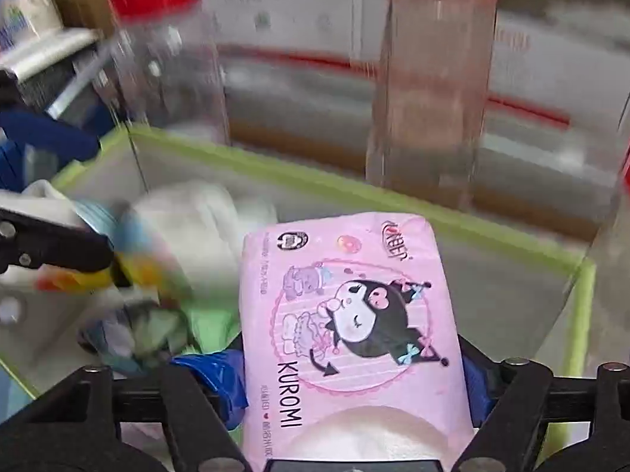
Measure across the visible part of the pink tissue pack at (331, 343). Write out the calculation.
Actual size ≈ 6.0 cm
Edge pixels: (244, 346), (457, 339)
Size in the image = √((457 - 244)² + (346 - 339)²) = 213 px
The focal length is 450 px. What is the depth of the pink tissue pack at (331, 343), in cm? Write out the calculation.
Depth = focal length · actual size / size in the image = 450 · 6.0 / 213 = 12.7 cm
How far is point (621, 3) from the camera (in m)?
0.213
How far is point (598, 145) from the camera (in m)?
0.221
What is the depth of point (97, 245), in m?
0.157
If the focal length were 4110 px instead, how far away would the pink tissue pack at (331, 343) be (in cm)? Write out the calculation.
Depth = focal length · actual size / size in the image = 4110 · 6.0 / 213 = 115.8 cm
